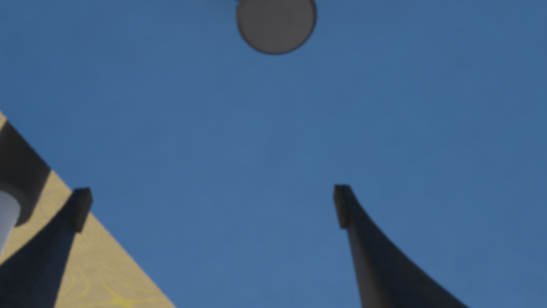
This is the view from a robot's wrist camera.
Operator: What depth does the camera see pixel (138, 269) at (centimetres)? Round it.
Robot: The depth is 193 centimetres.
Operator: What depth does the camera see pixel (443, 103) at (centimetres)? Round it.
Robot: The depth is 60 centimetres.
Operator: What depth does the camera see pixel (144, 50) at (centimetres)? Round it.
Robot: The depth is 53 centimetres.
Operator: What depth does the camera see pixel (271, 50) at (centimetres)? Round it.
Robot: The depth is 41 centimetres.
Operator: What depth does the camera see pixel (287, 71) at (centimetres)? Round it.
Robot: The depth is 56 centimetres.
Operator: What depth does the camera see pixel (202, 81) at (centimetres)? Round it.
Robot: The depth is 55 centimetres.
